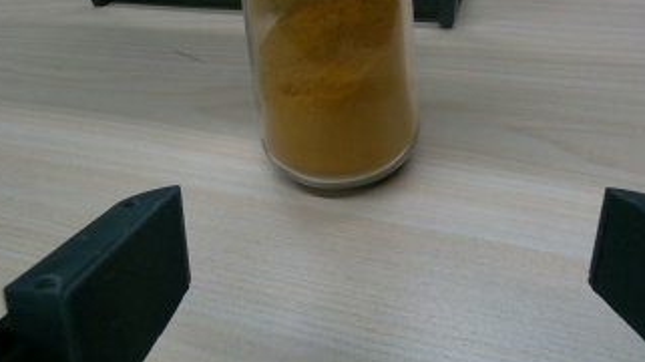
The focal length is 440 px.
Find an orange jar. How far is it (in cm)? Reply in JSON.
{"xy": [334, 51], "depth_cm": 19.7}
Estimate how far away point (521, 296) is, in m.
0.19
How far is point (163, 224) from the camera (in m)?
0.08
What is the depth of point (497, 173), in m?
0.24
